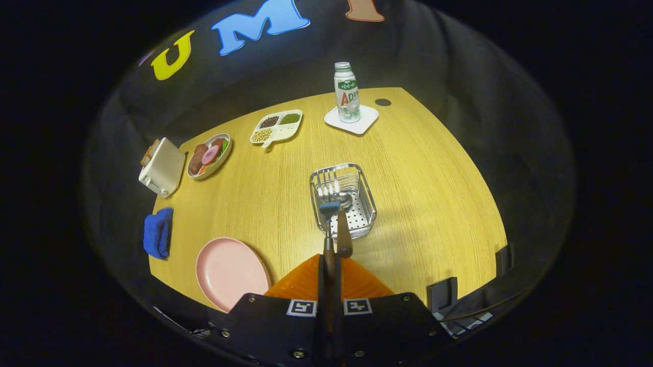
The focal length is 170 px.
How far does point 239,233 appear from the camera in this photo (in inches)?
11.79

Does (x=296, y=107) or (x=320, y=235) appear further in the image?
(x=296, y=107)

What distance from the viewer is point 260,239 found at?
0.287 m

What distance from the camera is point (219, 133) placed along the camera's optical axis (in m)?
0.564

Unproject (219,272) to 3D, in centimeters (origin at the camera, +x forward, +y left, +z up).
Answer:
(24.5, 22.6, -19.3)

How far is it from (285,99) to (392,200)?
1.955 feet

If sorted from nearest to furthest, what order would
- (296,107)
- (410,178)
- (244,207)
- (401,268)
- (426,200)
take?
(401,268)
(426,200)
(410,178)
(244,207)
(296,107)

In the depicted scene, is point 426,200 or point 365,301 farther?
point 426,200

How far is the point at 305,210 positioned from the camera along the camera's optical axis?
0.307m

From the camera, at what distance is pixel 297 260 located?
0.254 meters

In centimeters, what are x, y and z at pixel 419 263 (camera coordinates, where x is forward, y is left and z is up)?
(21.3, -14.1, -13.3)

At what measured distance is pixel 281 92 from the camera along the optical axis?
1.725 feet

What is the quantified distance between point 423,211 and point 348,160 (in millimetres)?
195

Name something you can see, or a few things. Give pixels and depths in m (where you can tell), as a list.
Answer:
- white toaster (162, 167)
- wire cutlery holder (365, 191)
- fork (329, 206)
- pink plate (229, 272): 0.245 m
- white coaster (362, 125): 0.392 m
- blue cloth (157, 233)

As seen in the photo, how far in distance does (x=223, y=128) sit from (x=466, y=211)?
0.890 m

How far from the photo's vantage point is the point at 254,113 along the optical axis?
580 millimetres

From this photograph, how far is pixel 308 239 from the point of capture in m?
0.274

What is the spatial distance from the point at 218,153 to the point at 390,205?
0.511m
